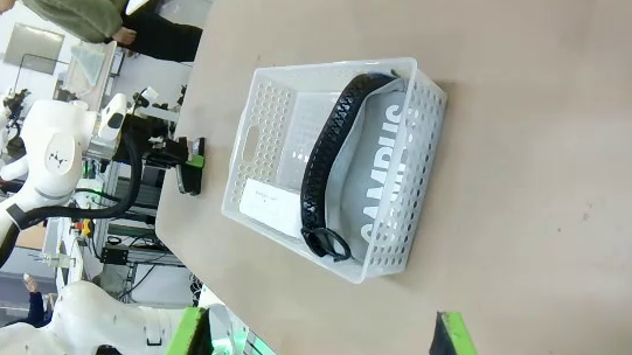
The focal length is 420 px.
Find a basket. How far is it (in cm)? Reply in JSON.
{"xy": [268, 117], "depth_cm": 59.8}
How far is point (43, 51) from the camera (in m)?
4.91
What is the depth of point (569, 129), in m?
0.30
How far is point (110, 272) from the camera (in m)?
2.27
